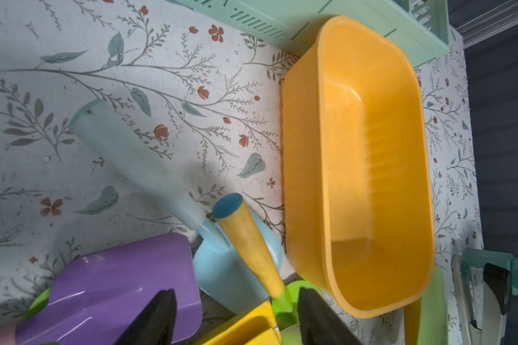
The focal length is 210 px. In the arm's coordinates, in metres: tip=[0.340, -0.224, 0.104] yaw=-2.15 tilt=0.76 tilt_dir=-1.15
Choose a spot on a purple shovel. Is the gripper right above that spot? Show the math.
Purple shovel: pixel (104, 288)
Where the gripper would land: (195, 269)
Error right in the image ≈ -0.054 m
Error up in the image ≈ -0.007 m
Image right, in the arm's axes = (cos(yaw), sin(yaw)) = (cos(-2.15), sin(-2.15)) = (-0.547, -0.837)
Image up, in the arm's axes = (-sin(yaw), cos(yaw)) = (0.837, -0.547)
Move = error right * image right + error up * image up = -0.054 * (-0.547, -0.837) + (-0.007) * (0.837, -0.547) = (0.024, 0.049) m
New position = tip + move = (0.340, -0.224) + (0.024, 0.049) = (0.364, -0.175) m
Distance to move = sqrt(0.024^2 + 0.049^2) = 0.055 m
Lined up (within 0.02 m)? 0.055 >= 0.02, so no
